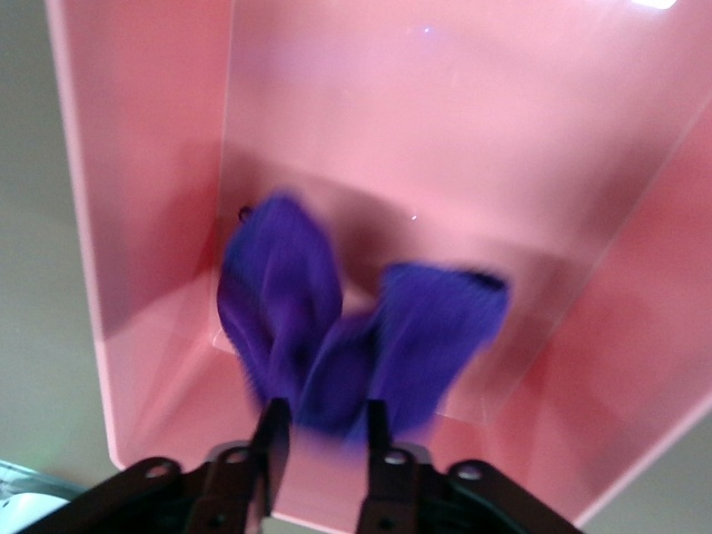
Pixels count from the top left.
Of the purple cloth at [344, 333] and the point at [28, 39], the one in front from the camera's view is the purple cloth at [344, 333].
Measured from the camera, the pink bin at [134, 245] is 188 mm away.
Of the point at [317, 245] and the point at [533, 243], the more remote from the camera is the point at [533, 243].
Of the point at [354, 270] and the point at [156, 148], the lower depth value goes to the point at [156, 148].
